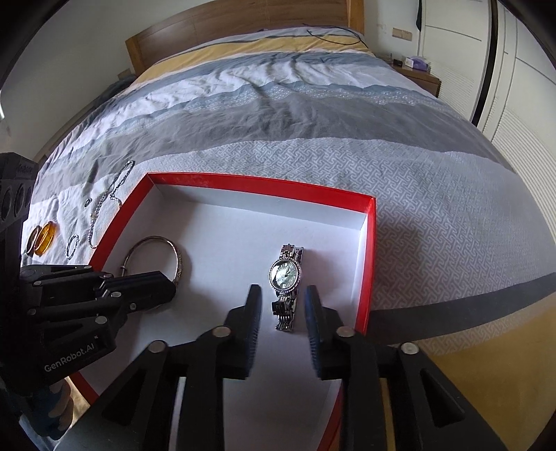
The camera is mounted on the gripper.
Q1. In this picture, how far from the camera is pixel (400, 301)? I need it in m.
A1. Approx. 0.119 m

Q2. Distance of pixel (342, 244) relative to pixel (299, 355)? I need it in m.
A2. Approx. 0.081 m

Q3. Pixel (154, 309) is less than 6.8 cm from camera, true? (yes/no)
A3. No

